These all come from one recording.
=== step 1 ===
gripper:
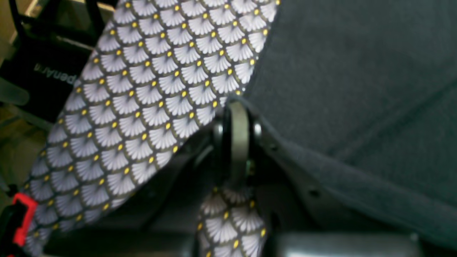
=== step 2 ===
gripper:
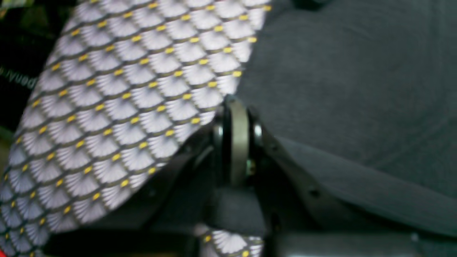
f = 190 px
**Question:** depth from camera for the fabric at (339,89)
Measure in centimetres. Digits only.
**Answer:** 20

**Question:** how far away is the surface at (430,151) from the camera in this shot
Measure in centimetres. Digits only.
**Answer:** 20

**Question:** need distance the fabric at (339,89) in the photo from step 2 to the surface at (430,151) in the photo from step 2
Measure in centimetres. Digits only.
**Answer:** 11

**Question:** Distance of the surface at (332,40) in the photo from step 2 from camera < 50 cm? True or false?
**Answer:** true

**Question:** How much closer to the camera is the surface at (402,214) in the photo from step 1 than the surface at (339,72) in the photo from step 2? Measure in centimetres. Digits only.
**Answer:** 4

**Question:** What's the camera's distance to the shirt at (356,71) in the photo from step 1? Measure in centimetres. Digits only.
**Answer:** 21

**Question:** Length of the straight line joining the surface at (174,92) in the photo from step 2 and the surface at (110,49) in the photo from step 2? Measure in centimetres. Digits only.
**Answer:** 9

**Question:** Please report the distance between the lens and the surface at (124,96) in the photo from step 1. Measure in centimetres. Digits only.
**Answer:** 23

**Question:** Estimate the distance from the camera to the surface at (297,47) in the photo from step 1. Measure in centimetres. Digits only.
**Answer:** 22

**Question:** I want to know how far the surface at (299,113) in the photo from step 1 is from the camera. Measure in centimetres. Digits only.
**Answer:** 21

